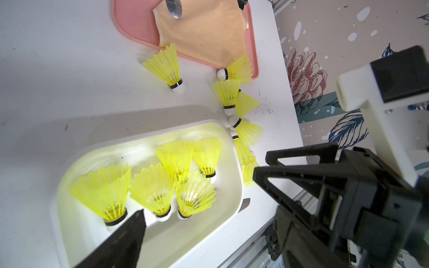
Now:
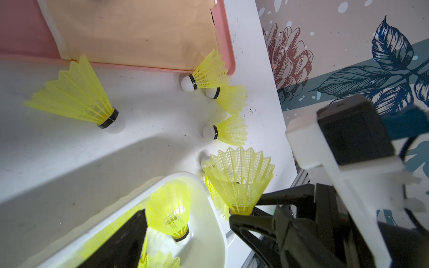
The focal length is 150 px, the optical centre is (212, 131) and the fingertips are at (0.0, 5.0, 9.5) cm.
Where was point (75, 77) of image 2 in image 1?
[166, 55]
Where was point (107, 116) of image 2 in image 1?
[175, 82]
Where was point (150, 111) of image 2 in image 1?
[197, 88]
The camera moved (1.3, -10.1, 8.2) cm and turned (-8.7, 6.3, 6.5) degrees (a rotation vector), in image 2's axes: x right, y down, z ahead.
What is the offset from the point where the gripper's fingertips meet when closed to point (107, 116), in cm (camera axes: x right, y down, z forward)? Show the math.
In image 1: (175, 82)
Lens distortion: small, but non-square pixels can throw off triangulation
Estimated depth ≈ 16.8 cm
Right of the camera ≈ -11.8 cm
Down from the camera ≈ -1.5 cm
From the fingertips = (right, down, depth) - fingertips = (-11.8, -1.5, 16.8) - (0.0, 5.0, 9.5) = (-11.8, -6.5, 7.3) cm
Between the fingers? no
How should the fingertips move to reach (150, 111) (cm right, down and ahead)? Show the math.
In image 1: (197, 88)
Lens distortion: small, but non-square pixels can throw off triangulation
Estimated depth ≈ 22.5 cm
Right of the camera ≈ -9.3 cm
Down from the camera ≈ -2.8 cm
From the fingertips = (right, down, depth) - fingertips = (-9.3, -2.8, 22.5) - (0.0, 5.0, 9.5) = (-9.3, -7.8, 13.0) cm
Between the fingers? no
